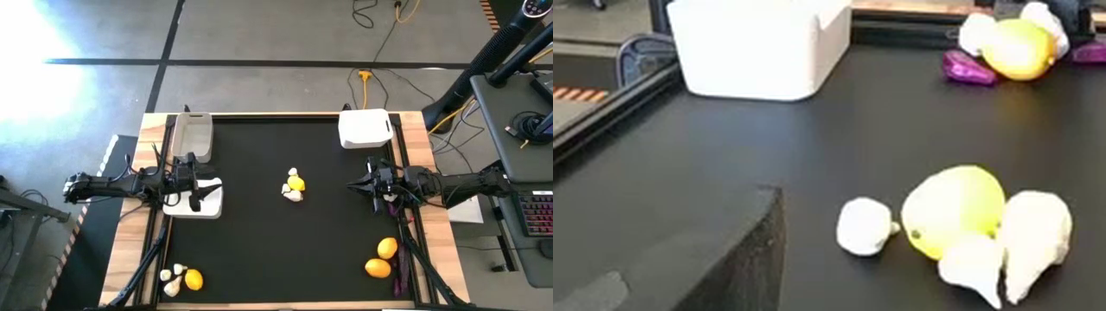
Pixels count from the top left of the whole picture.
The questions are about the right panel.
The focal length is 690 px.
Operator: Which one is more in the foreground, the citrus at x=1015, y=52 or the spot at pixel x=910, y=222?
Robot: The spot at pixel x=910, y=222.
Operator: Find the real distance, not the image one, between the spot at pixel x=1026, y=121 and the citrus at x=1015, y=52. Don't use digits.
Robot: Ninety-seven millimetres.
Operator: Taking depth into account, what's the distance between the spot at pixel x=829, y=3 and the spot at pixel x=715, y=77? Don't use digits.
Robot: One hundred fifty millimetres.
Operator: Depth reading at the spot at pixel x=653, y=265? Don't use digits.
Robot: Eighty millimetres.
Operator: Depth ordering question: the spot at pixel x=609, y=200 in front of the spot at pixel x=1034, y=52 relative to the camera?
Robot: Yes.
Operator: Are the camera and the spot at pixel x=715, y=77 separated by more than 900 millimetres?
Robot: No.
